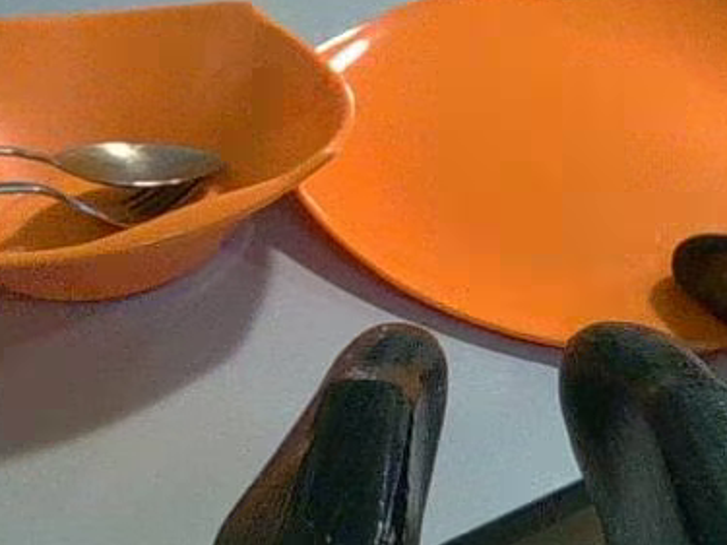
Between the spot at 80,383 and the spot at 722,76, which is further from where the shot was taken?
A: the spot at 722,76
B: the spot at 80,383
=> A
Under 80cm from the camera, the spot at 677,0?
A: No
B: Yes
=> B
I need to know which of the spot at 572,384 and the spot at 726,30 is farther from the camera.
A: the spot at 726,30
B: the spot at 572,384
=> A
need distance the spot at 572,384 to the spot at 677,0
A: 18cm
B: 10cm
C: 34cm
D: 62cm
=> C
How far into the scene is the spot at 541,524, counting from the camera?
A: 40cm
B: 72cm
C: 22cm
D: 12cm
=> C
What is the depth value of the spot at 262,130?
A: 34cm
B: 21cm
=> A
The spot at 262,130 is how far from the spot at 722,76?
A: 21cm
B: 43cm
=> A
